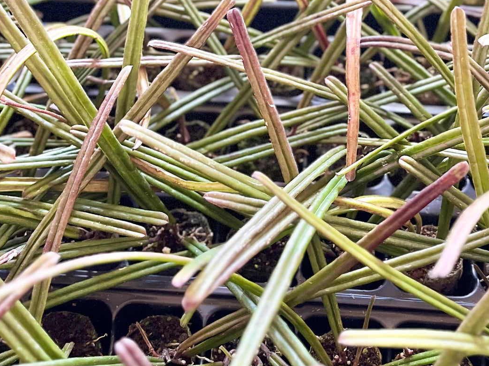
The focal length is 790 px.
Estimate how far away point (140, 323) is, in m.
0.244
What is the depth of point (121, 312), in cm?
24.3
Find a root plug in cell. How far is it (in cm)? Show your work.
Pixel: (73, 332)
Opposite edges: (46, 314), (100, 350)
Size in the image = √((100 − 46)² + (350 − 314)²) = 65 px
Real size ≈ 2.0 cm
Distance from the camera = focal length × real size ÷ size in the image = 790 × 2.0 ÷ 65 = 24.3 cm
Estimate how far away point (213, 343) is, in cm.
21.7
